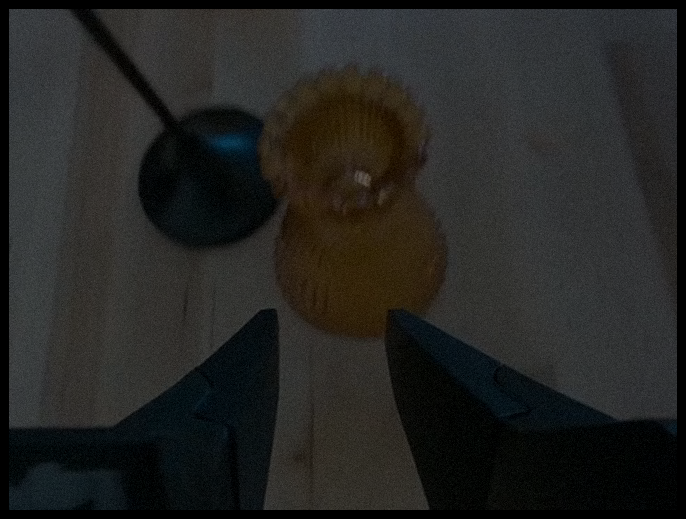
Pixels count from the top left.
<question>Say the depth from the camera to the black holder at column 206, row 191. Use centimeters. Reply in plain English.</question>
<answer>It's 18.5 centimeters away.</answer>
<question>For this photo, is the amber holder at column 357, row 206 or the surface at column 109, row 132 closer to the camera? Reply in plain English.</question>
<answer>The amber holder at column 357, row 206 is nearer.</answer>
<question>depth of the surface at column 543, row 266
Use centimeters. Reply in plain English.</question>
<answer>18.1 centimeters.</answer>
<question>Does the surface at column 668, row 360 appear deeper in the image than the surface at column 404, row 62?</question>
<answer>no</answer>
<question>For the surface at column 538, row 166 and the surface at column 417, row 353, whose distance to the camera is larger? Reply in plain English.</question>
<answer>The more distant is the surface at column 538, row 166.</answer>
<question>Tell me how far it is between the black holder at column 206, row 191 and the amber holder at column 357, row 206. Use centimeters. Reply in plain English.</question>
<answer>Best guess: 10.4 centimeters.</answer>
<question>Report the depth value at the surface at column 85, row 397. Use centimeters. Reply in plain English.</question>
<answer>17.8 centimeters, roughly.</answer>
